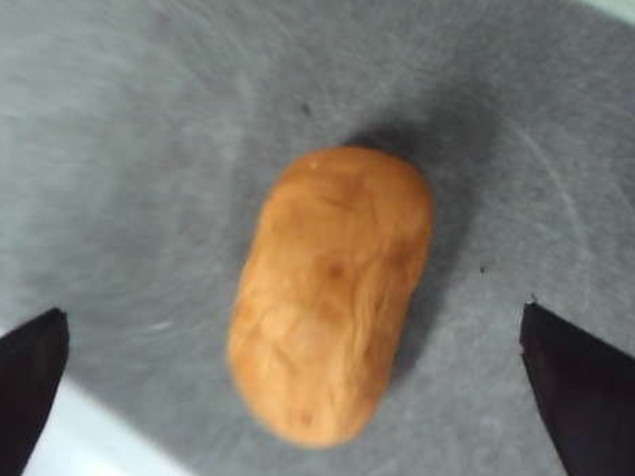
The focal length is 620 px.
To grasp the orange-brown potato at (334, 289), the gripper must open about 5 centimetres.
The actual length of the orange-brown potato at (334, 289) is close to 9 centimetres.
